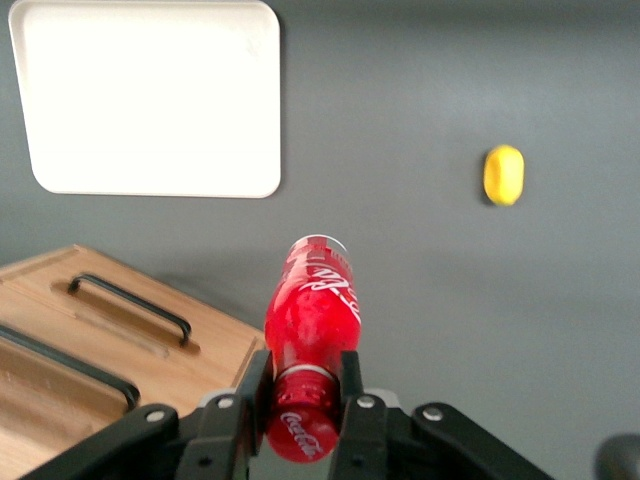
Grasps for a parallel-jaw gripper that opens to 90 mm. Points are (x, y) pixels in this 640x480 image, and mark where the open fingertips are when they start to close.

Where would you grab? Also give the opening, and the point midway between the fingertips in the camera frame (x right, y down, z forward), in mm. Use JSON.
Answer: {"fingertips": [[476, 180], [525, 173]], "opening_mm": 72, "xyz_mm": [257, -93, 560]}

